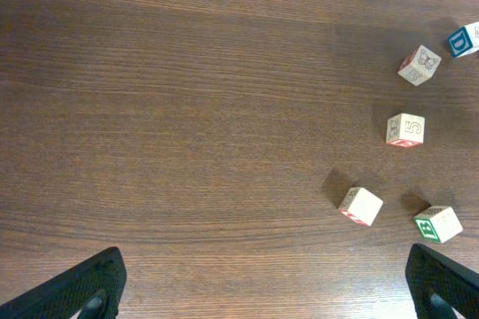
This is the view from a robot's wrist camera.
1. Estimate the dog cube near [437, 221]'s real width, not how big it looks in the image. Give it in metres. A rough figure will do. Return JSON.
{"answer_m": 0.04}
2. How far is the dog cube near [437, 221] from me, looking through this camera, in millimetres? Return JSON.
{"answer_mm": 315}
